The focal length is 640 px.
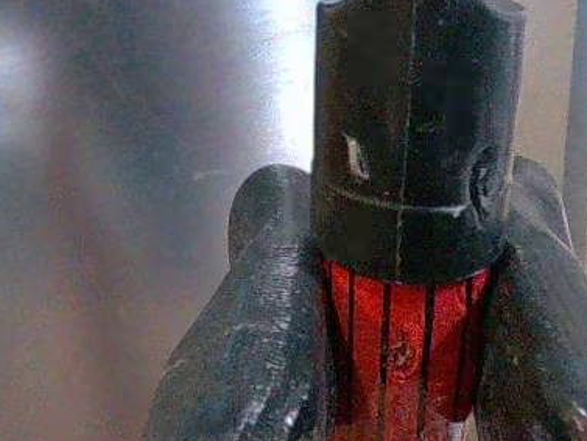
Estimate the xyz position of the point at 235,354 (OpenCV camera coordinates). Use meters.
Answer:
(-0.005, 0.013, 0.063)

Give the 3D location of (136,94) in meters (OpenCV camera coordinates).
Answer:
(-0.068, -0.055, 0.282)

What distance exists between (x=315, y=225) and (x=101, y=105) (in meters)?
0.222

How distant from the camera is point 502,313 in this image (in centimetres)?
7.2

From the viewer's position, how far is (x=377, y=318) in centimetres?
7.4

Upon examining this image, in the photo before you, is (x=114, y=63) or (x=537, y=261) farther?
(x=114, y=63)

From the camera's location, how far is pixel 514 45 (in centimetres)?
6.3

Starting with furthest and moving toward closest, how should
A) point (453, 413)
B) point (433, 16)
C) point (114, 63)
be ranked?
point (114, 63)
point (453, 413)
point (433, 16)

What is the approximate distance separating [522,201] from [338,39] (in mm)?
37

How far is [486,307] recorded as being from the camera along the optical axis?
0.248ft

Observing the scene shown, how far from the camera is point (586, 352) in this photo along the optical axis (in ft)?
0.198

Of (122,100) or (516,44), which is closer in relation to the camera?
(516,44)

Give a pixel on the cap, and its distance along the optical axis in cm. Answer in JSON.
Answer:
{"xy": [416, 123], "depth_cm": 6.3}

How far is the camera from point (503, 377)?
69 millimetres

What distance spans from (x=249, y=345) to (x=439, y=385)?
0.091ft

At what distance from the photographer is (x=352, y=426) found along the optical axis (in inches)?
3.34

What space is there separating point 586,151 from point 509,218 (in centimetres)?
53.8

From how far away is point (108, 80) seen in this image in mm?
273
